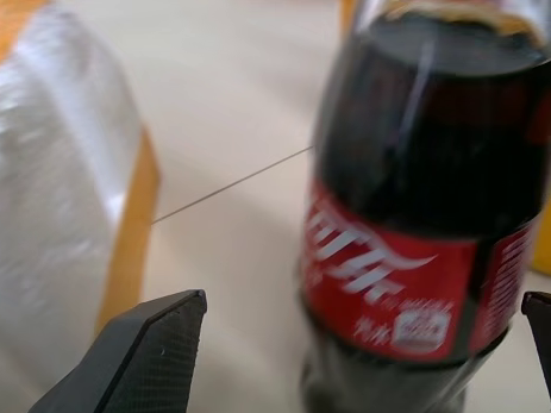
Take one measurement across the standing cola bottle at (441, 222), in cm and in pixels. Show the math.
True size ≈ 4.4 cm
Endpoints: (309, 205), (531, 235)
Apparent size = √((531 − 309)² + (235 − 205)²) = 224 px
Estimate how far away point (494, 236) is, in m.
0.085
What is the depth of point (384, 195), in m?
0.082
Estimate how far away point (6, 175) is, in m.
0.126
